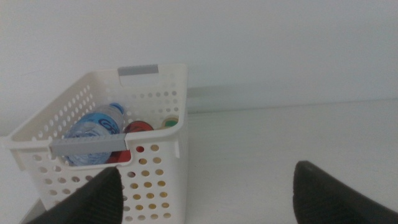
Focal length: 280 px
Counting only the direction the gripper points, the dustbin at x=158, y=155 is ahead of the jaw tips by 139 mm.
The dustbin at x=158, y=155 is positioned to the gripper's left.
